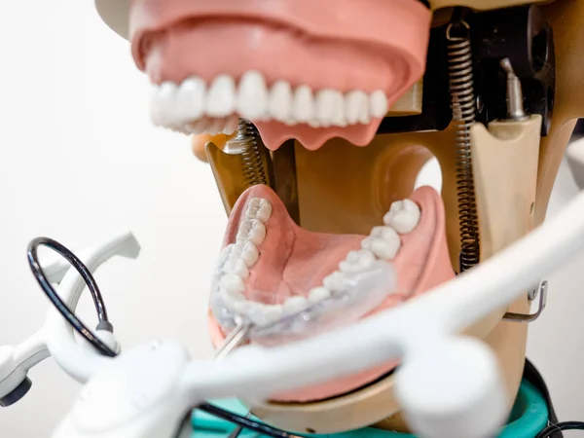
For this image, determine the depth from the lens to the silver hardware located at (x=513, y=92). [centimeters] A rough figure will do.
roughly 21 cm
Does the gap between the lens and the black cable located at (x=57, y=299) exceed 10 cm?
yes
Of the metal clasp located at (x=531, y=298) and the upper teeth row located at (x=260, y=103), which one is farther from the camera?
the metal clasp
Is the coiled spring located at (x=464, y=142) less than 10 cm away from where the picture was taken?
no
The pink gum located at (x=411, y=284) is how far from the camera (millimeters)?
roughly 206 mm
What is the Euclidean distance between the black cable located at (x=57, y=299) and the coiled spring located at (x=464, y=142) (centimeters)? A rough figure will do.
roughly 11 cm
